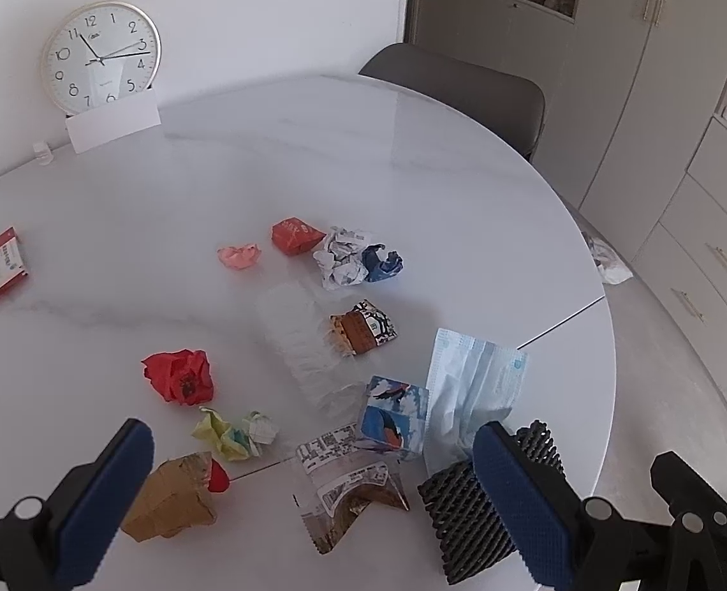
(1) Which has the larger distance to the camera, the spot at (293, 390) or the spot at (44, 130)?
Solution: the spot at (44, 130)
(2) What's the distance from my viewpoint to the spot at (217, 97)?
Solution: approximately 29.5 inches
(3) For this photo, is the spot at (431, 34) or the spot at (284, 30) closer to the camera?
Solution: the spot at (284, 30)
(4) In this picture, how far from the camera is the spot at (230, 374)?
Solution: approximately 13.9 inches
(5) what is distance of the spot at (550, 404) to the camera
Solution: approximately 14.4 inches
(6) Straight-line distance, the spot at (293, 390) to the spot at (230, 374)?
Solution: approximately 2.5 inches
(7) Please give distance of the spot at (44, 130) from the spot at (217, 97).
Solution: approximately 15.6 inches
